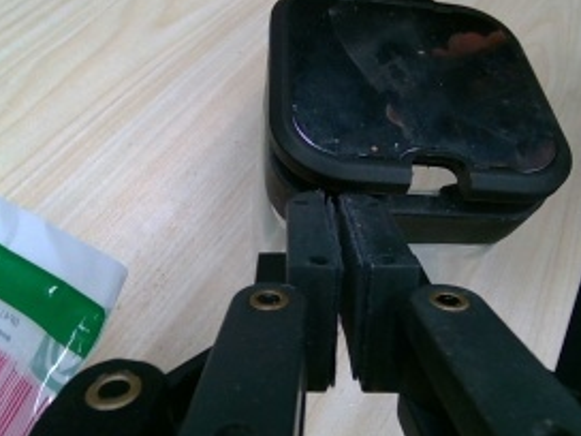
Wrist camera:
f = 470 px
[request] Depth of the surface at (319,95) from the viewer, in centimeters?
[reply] Roughly 12.0 cm from the viewpoint.
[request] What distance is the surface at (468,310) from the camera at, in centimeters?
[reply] I'd estimate 6.9 cm.
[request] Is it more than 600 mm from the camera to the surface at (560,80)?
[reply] no
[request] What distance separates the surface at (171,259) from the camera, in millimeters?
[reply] That's 185 mm.
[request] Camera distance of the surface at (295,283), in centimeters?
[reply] About 8.3 cm.
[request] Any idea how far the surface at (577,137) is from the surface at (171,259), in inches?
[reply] I get 8.7 in.
